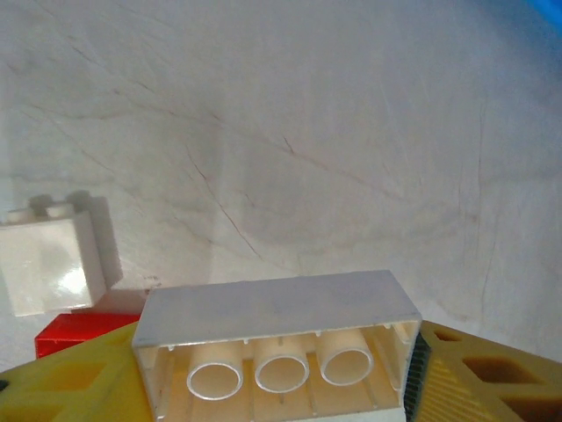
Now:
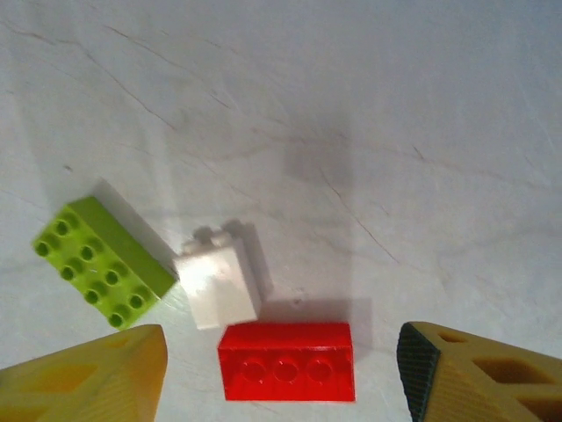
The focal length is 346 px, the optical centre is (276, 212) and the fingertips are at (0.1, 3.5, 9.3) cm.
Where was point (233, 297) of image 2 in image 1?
[64, 279]
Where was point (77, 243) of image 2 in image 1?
out of view
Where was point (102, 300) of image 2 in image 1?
out of view
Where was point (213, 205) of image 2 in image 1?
[58, 170]
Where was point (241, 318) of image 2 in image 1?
[72, 305]
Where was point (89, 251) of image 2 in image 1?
out of view
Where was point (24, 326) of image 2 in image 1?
out of view
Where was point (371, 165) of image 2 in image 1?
[240, 152]
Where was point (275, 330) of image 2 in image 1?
[115, 321]
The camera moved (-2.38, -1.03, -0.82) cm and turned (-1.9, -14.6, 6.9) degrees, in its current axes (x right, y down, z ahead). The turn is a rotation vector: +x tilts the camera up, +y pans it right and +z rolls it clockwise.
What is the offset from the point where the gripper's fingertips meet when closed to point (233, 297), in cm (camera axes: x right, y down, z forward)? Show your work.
Match in image 1: (64, 279)
Lens distortion: small
With the camera's turn undone = (64, 279) rotated by (1.9, 14.6, -6.9) degrees = (179, 278)
Parallax in x = 179 - 233 = -54 px
Pixels from centre = 179 - 276 = -97 px
Depth = (focal length * move right - pixels from centre * move ahead) / parallax = (346 * (-2.38) - (-97) * (-0.82)) / (-54) = (-823.48 - 79.54) / (-54) = -903.02 / (-54) = 16.7 cm
Right of the camera = (x - centre x) * depth / focal length = (233 - 276) * 16.7 / 346 = -2.1 cm
Down from the camera = (y - centre y) * depth / focal length = (297 - 212) * 16.7 / 346 = 4.1 cm
Offset = (right, down, depth) - fingertips = (-2.1, 4.1, 16.7) - (0.1, 3.5, 9.3) = (-2.2, 0.6, 7.4) cm
Between the fingers? no
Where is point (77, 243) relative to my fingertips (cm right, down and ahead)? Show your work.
Match in image 1: out of view, so can't triangulate
Depth by eye: about 16.5 cm
Right of the camera = (x - centre x) * depth / focal length = (77 - 276) * 16.5 / 346 = -9.5 cm
Down from the camera = (y - centre y) * depth / focal length = (243 - 212) * 16.5 / 346 = 1.5 cm
Offset = (right, down, depth) - fingertips = (-9.5, 1.5, 16.5) - (0.1, 3.5, 9.3) = (-9.6, -2.0, 7.2) cm
Between the fingers? no
